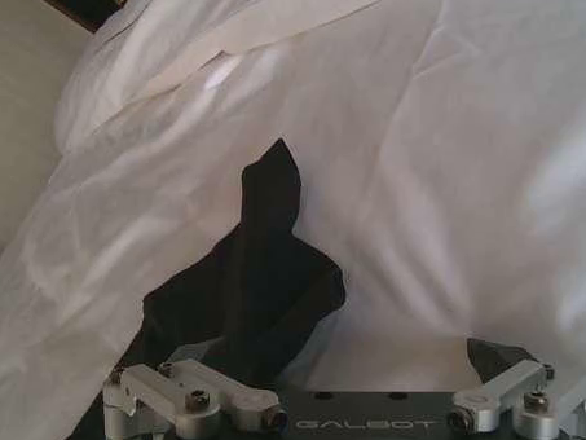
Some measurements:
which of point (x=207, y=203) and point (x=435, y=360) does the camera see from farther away point (x=207, y=203)
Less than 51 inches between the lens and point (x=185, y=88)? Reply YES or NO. YES
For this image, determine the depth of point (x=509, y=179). 9.1 inches
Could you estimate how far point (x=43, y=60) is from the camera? 127.8 inches
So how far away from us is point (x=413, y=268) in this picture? 9.7 inches
